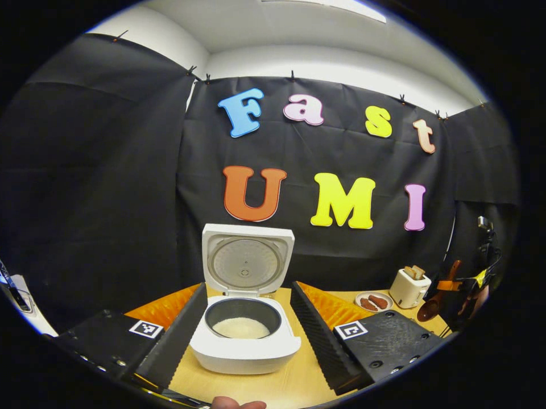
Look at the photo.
Q1. In this image, which is closer: point column 281, row 263 or point column 334, row 255? Tell me briefly.
A1. That's point column 281, row 263.

Q2. How far do you reckon point column 299, row 80 is from point column 327, row 116 in millimeters? Tell me briefly.
A2. Just about 313mm.

Q3. How far is point column 131, row 271 from me, looking through this camera in millimeters? Tell me briefly.
A3. Approximately 566mm.

Q4. what depth is point column 327, row 116 at
Answer in millimeters. Tell me briefly.
A4. Point column 327, row 116 sits about 825mm away.

